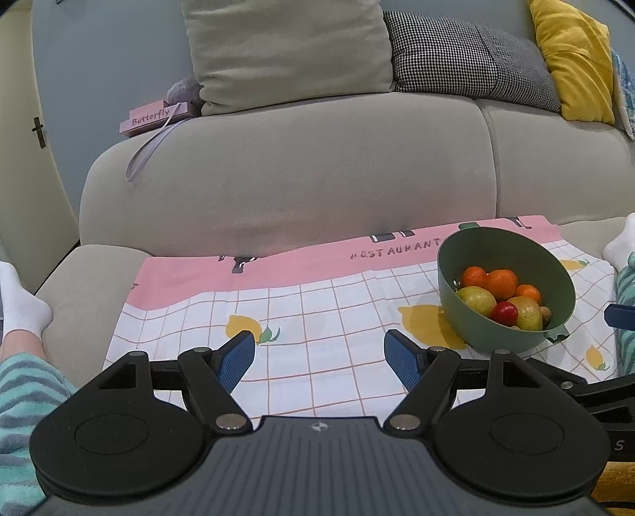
**Is the small red fruit at (504, 313) nearer to the point the photo was taken from than the green bowl at (460, 273)? Answer yes or no.**
Yes

**Point (152, 64): more than 21 centimeters from the lens or not? Answer yes or no.**
Yes

**is point (527, 158) behind point (258, 407) depth-wise
Answer yes or no.**
Yes

**camera to point (477, 48) distance pls
(Unit: centimeters)**
47.3

**Quick one: point (427, 74) or point (126, 335), which is farther out from the camera?**
point (427, 74)

**Say the depth of point (431, 334). (Unit: centimeters)**
34.6

